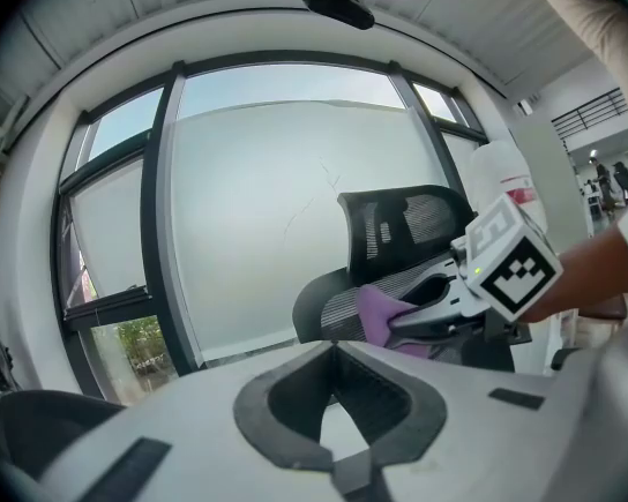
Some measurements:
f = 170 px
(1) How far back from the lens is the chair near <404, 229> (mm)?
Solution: From the lens, the chair near <404, 229> is about 331 mm away.
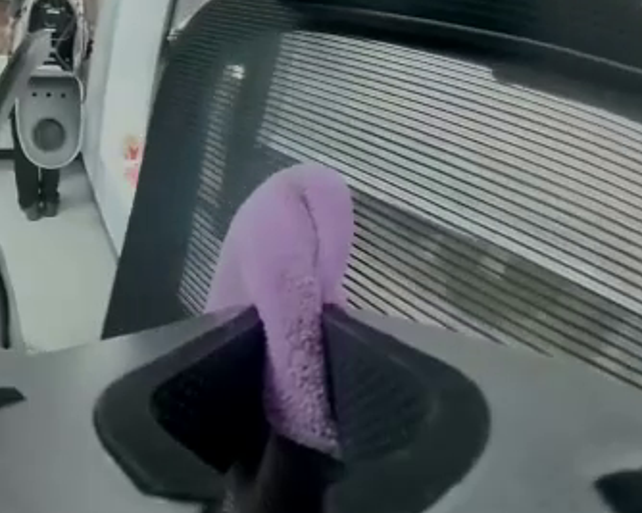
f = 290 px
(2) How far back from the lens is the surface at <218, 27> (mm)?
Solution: From the lens, the surface at <218, 27> is about 151 mm away.
